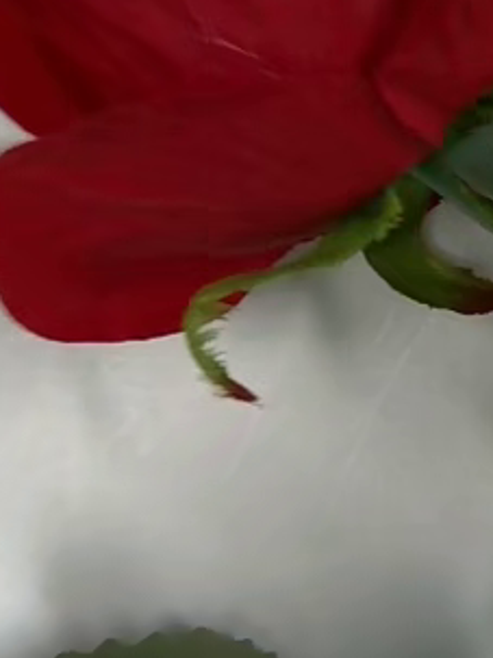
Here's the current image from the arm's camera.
[request] Find the difference in distance from the camera, the point at (157, 320) versus the point at (79, 87). Give it in millimetres. Answer in JSON.
[reply] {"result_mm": 28}
[request] Depth of the point at (437, 467) from the viewer? Give it in millimetres. Answer in JSON.
[reply] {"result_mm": 140}
[request] Is the point at (435, 235) in excess of 70 mm from the lens? Answer in JSON.
[reply] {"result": true}
[request] Estimate how far the point at (157, 320) lies from the point at (352, 211) in the physical scene. Give it in millimetres. Answer in JSON.
[reply] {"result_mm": 29}
[request] The point at (94, 296) is how far from the camera? Give it in millimetres. Answer in JSON.
[reply] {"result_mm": 96}
[request] Please determine how far apart the point at (437, 467) and the point at (94, 296) are. Give it in millimetres. Answer in JSON.
[reply] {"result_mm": 71}
[request] How far is the point at (79, 87) away from the point at (441, 48)? Give it in millimetres. Answer in JSON.
[reply] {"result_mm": 33}
